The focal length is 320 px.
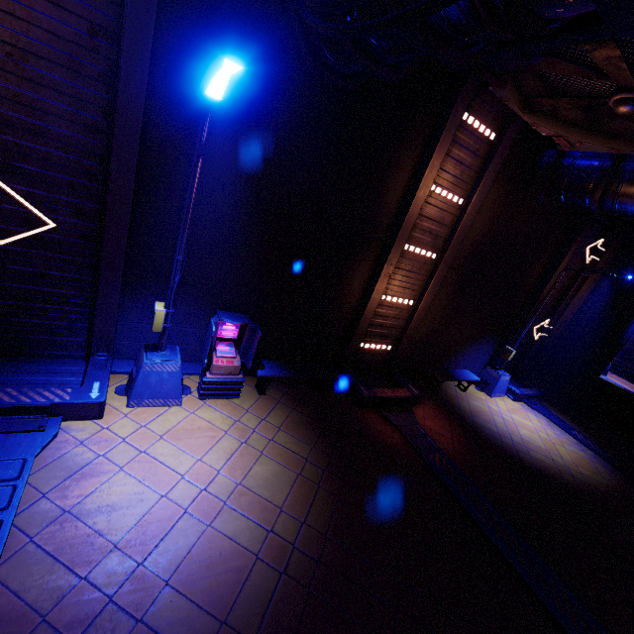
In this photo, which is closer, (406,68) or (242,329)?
(406,68)

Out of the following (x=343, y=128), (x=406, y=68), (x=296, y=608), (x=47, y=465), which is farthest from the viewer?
(x=343, y=128)

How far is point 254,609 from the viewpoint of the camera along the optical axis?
4.21 metres

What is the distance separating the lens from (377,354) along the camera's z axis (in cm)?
1100

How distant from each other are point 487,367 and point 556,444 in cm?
351

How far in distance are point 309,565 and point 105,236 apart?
6.66 m

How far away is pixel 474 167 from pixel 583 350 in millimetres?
17751

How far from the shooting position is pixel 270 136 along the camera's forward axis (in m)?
6.62

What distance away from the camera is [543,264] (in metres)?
13.0

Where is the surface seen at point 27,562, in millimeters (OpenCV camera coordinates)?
(-3542, 2997, 3875)

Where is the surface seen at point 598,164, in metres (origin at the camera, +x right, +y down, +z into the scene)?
(7.76, -4.19, 8.73)

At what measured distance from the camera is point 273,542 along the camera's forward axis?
5070 mm

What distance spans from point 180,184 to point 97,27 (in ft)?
7.88

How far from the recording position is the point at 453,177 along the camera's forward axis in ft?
29.0

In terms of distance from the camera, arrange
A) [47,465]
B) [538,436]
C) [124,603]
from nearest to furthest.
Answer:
[124,603], [47,465], [538,436]

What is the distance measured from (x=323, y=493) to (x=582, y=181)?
1083 centimetres

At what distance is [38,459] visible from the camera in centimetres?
498

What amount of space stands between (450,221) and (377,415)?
618 centimetres

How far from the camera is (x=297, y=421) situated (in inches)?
308

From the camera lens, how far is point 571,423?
44.8 ft

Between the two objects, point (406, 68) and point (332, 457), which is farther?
point (332, 457)

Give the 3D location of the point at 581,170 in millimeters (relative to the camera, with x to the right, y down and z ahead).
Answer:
(7547, -4177, 9062)

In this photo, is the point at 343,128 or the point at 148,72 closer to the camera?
the point at 148,72
